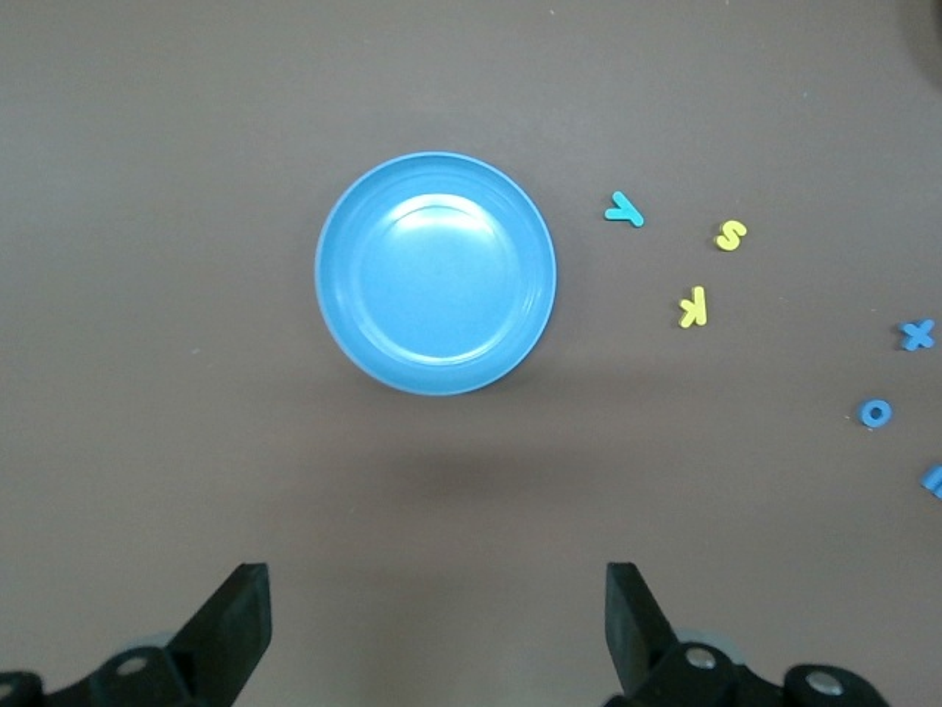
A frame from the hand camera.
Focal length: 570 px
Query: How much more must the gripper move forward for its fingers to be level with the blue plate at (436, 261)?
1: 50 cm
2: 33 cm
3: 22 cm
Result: 2
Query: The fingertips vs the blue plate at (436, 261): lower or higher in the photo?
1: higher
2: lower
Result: 2
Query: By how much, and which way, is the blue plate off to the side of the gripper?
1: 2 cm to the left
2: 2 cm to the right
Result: 1
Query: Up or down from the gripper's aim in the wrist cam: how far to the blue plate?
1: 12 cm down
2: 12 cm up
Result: 2
